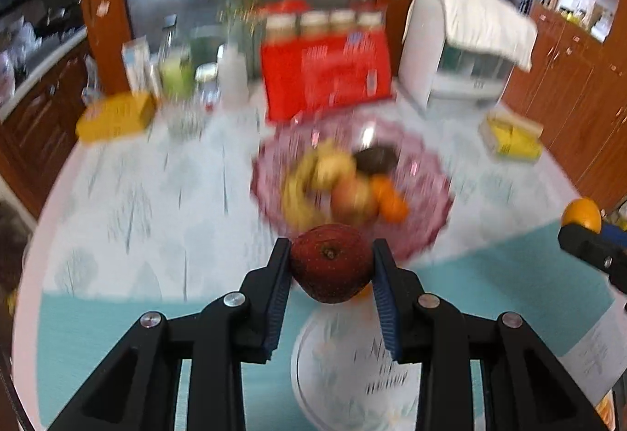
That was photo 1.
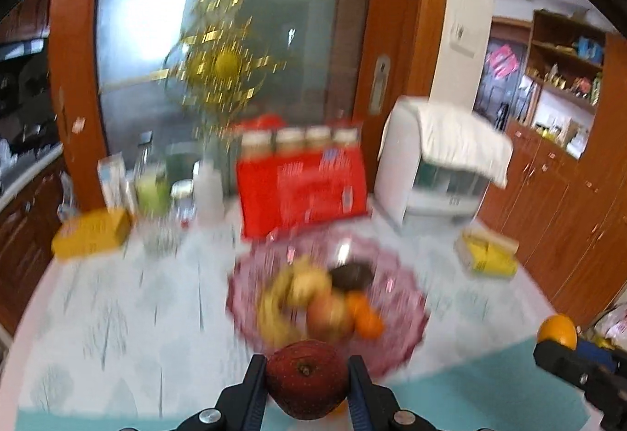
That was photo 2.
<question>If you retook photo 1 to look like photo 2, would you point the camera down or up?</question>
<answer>up</answer>
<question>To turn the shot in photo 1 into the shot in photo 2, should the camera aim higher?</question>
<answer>yes</answer>
